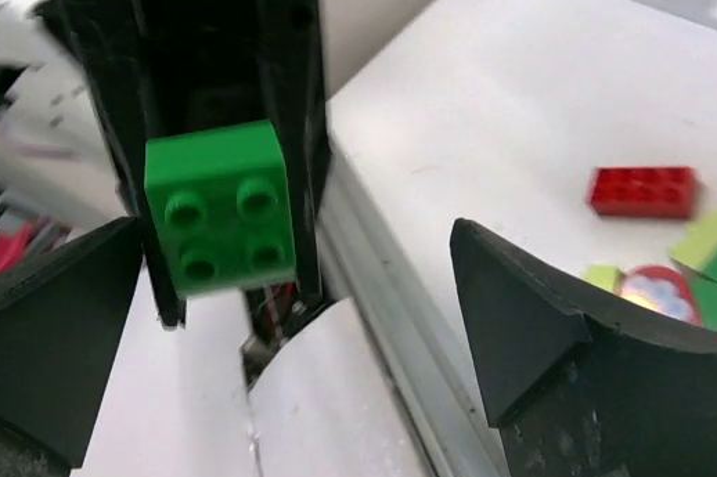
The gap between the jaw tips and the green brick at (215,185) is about 0.04 meters.
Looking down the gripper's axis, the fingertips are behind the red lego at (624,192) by 0.15 meters.
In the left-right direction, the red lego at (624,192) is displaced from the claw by 0.22 meters right.
